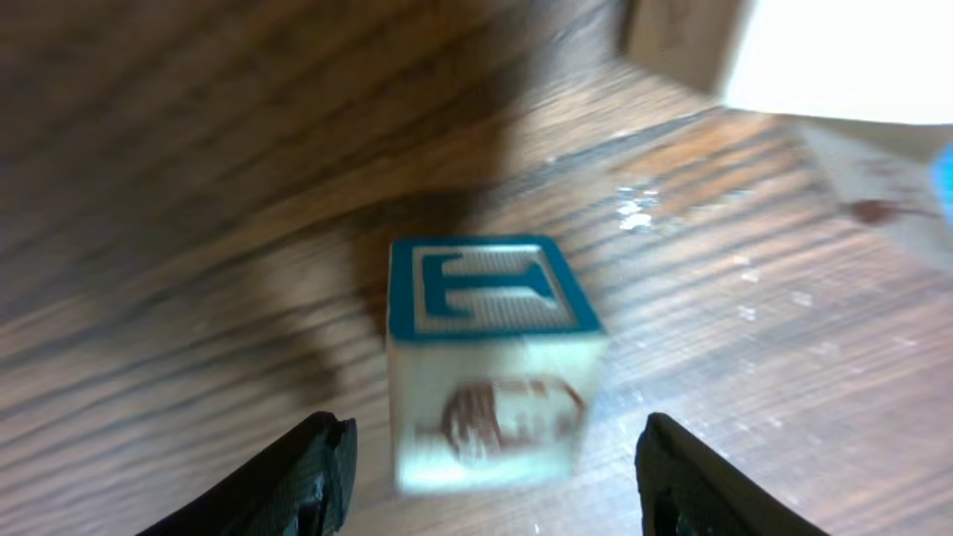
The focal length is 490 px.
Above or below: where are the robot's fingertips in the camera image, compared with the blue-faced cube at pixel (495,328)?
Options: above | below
below

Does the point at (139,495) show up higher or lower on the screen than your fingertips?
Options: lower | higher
lower

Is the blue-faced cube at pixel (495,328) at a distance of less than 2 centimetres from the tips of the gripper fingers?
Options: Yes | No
No

